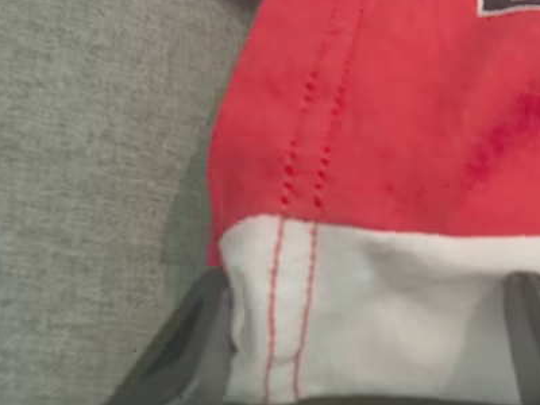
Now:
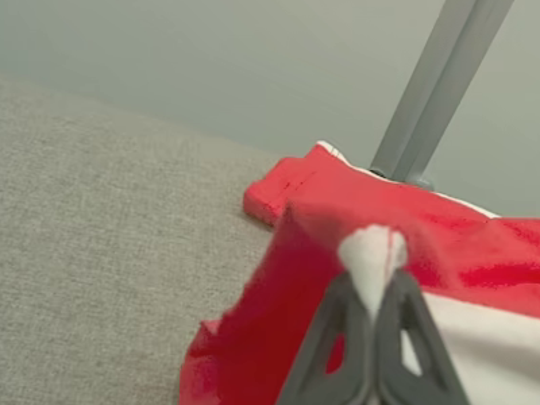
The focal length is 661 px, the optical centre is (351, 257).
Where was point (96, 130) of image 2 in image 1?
out of view
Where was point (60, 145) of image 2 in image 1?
out of view
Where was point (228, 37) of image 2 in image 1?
out of view
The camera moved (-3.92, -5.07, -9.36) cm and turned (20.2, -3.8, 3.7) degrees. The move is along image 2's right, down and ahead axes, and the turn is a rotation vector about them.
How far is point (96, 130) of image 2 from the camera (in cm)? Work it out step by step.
Same point in image 1: out of view, so can't triangulate
Estimated depth ≈ 35.1 cm
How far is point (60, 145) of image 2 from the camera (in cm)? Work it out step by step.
Same point in image 1: out of view, so can't triangulate
Estimated depth ≈ 31.9 cm
